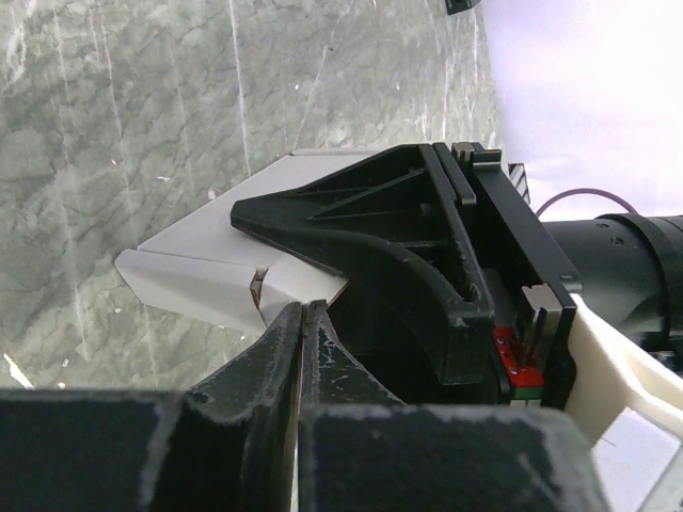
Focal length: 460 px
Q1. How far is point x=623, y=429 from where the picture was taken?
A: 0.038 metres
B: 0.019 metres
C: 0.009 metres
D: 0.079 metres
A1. D

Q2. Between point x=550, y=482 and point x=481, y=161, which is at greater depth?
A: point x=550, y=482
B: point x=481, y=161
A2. B

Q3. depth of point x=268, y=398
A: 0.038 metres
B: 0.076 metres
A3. B

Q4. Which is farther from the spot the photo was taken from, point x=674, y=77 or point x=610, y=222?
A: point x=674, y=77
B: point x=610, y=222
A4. A

